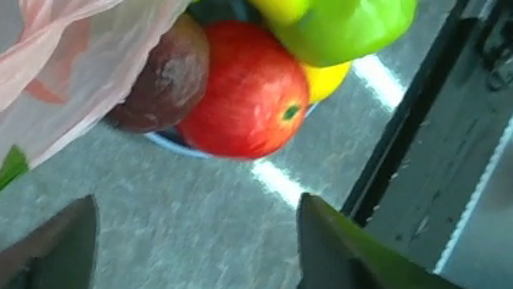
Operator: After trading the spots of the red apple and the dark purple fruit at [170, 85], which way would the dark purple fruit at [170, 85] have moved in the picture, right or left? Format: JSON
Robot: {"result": "right"}
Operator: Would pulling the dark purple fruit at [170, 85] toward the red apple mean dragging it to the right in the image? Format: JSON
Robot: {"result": "yes"}
